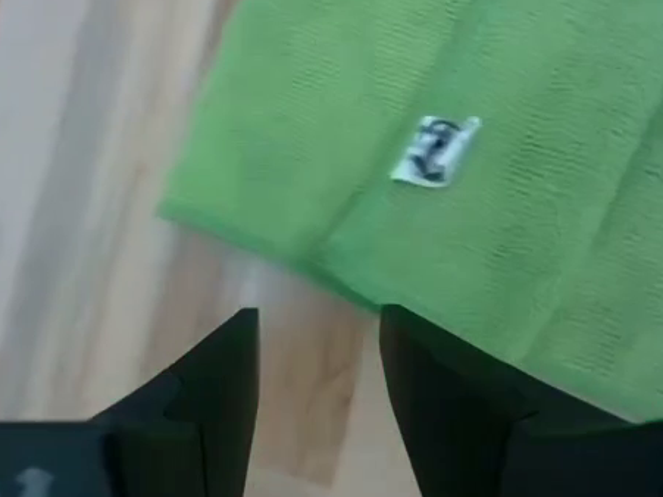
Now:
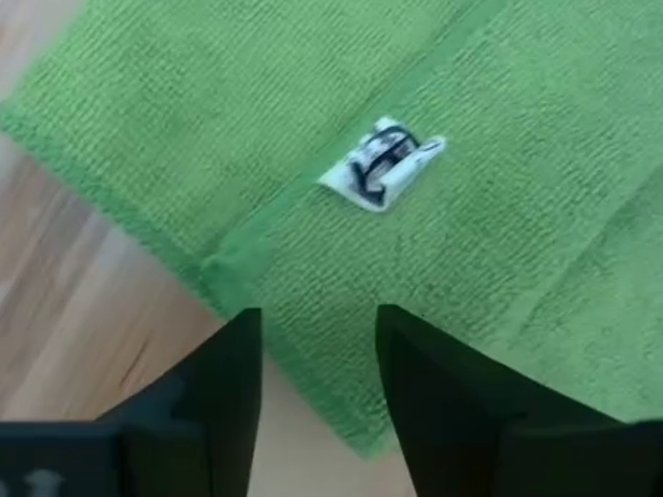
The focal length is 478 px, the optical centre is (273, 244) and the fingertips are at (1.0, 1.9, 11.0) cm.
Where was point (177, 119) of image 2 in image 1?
[275, 172]
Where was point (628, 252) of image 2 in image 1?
out of view
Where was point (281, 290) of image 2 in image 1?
[386, 264]
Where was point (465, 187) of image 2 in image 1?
[508, 147]
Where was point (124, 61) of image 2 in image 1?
[227, 145]
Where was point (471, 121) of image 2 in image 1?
[497, 96]
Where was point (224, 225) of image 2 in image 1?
[326, 232]
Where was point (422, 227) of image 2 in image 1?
[483, 187]
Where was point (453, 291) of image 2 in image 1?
[526, 227]
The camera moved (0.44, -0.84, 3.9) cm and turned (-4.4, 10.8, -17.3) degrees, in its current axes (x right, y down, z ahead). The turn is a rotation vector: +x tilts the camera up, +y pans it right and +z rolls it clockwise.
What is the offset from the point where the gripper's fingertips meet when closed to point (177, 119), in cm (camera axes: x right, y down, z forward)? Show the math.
Match in image 1: (275, 172)
Lens distortion: small
Corrected for the turn = (275, 172) rotated by (4.4, -10.8, 17.3) degrees = (212, 123)
Parallax in x = 212 - 177 = 35 px
Pixels from centre = 212 - 273 = -61 px
Depth = (focal length · move right - pixels from centre · move ahead) / parallax = (478 · 0.44 - (-61) · 3.9) / 35 = (210.32 - (-237.9)) / 35 = 448.22 / 35 = 12.8 cm
Right of the camera = (x - centre x) · depth / focal length = (177 - 273) · 12.8 / 478 = -2.6 cm
Down from the camera = (y - centre y) · depth / focal length = (119 - 244) · 12.8 / 478 = -3.3 cm
Offset = (right, down, depth) - fingertips = (-2.6, -3.3, 12.8) - (1.0, 1.9, 11.0) = (-3.6, -5.2, 1.8) cm
Would closing now pinch that exact spot? no
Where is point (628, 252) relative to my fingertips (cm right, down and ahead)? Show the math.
Match in image 1: out of view, so can't triangulate
Depth by eye ≈ 12.3 cm
Right of the camera ≈ 9.3 cm
Down from the camera ≈ 0.2 cm
Offset = (right, down, depth) - fingertips = (9.3, 0.2, 12.3) - (1.0, 1.9, 11.0) = (8.3, -1.7, 1.3) cm
Would closing now pinch that exact spot? no
